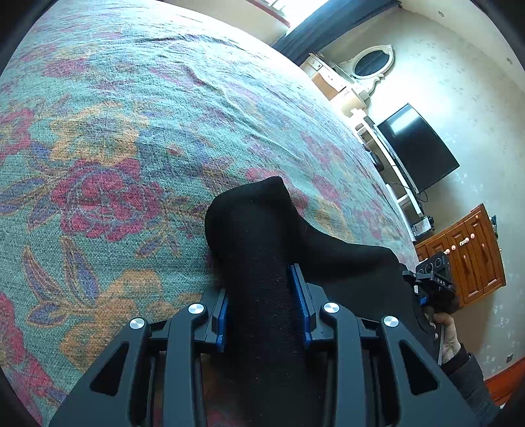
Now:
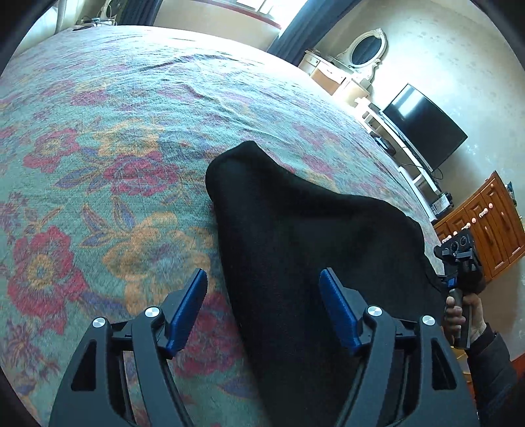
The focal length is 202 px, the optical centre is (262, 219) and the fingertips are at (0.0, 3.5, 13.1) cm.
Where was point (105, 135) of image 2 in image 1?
[66, 125]
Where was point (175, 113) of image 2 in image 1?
[167, 101]
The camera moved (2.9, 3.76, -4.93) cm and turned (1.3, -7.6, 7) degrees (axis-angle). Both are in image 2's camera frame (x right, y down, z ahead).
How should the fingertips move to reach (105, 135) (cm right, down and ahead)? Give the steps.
Match in image 1: (66, 125)
Lens distortion: too large to triangulate
Depth ~ 14.0 cm
Right of the camera ~ -15.5 cm
Down from the camera ~ -8.3 cm
From the fingertips = (right, down, depth) - fingertips = (-15.5, -8.3, 14.0) - (0.0, 3.5, 13.1) = (-15.5, -11.8, 0.9) cm
Between the fingers? no
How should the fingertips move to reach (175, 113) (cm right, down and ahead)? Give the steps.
Match in image 1: (167, 101)
Lens distortion: too large to triangulate
Depth ~ 20.8 cm
Right of the camera ~ -10.8 cm
Down from the camera ~ -13.1 cm
From the fingertips = (right, down, depth) - fingertips = (-10.8, -13.1, 20.8) - (0.0, 3.5, 13.1) = (-10.8, -16.6, 7.7) cm
Between the fingers? no
